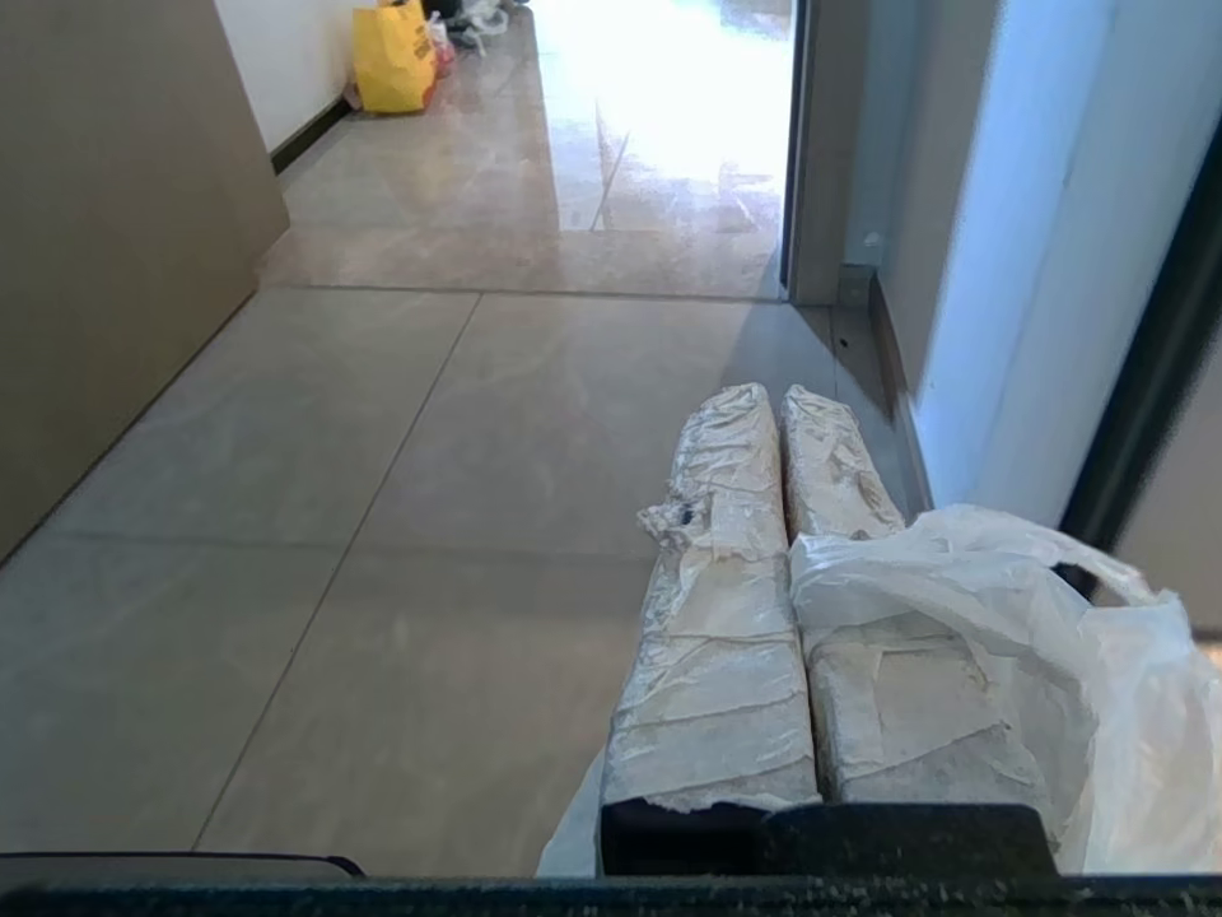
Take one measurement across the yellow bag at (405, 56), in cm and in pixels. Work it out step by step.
Actual size ≈ 20.7 cm
Opposite edges: (355, 63), (432, 53)
Apparent size = √((432 − 355)² + (63 − 53)²) = 78 px
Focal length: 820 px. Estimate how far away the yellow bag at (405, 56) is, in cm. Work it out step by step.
Depth = focal length × actual size ÷ apparent size = 820 × 20.7 ÷ 78 = 217.6 cm
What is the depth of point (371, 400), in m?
1.253
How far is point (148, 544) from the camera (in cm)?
102.9
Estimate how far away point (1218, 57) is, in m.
0.577
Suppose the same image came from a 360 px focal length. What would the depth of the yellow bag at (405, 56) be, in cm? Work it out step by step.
Depth = focal length × actual size ÷ apparent size = 360 × 20.7 ÷ 78 = 95.5 cm
